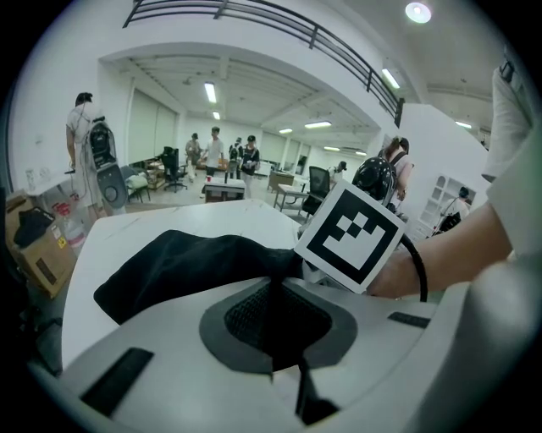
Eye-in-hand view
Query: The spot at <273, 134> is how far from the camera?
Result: 492.6 centimeters
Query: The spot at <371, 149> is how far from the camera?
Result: 243.1 centimeters
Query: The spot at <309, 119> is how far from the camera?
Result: 368.2 centimeters
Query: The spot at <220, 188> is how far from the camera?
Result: 175.4 centimeters
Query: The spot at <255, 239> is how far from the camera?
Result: 37.1 centimeters
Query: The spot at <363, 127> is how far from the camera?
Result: 287.5 centimeters
